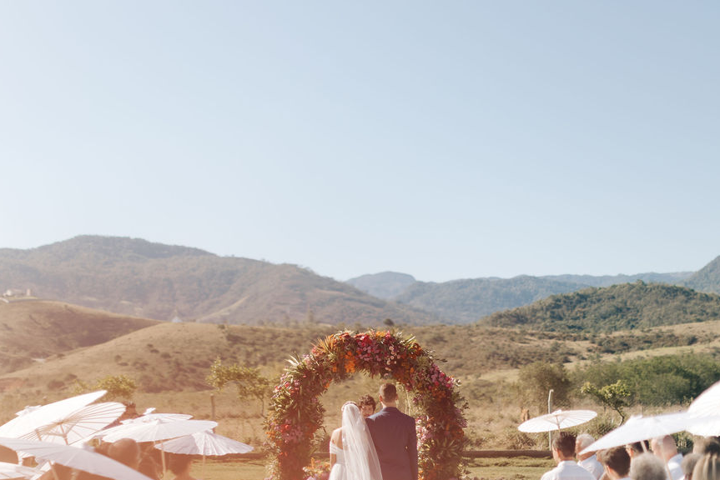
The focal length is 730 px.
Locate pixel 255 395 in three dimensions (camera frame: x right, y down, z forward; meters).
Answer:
(-3.81, 5.70, 26.68)

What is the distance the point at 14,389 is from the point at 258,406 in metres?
21.6

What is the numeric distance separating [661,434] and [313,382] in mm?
6547

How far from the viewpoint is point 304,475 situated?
1062 cm

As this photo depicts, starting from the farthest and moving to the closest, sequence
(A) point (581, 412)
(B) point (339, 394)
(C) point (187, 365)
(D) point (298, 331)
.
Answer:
(D) point (298, 331) > (C) point (187, 365) > (B) point (339, 394) > (A) point (581, 412)

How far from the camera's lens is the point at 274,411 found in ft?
35.3

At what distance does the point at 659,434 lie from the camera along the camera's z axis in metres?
4.89

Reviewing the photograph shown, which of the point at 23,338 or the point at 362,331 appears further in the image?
the point at 23,338

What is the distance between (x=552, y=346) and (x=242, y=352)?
91.6 ft

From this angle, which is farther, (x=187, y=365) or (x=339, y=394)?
(x=187, y=365)

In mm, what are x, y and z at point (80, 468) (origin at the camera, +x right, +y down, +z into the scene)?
(-1494, 1226, 3915)

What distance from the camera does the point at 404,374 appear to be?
35.4 ft

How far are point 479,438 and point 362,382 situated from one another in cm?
510

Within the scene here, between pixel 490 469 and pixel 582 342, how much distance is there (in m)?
54.2

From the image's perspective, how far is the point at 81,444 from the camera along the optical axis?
5309 mm

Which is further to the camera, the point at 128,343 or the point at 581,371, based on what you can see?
the point at 128,343

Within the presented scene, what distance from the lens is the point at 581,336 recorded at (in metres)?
74.5

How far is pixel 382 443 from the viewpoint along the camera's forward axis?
9046 mm

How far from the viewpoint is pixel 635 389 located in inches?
1507

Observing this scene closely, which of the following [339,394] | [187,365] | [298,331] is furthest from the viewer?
[298,331]

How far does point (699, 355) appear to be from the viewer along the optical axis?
52.8 metres

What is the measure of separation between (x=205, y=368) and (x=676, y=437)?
141ft

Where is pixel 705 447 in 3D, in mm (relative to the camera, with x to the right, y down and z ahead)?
(2734, 1643, 5728)
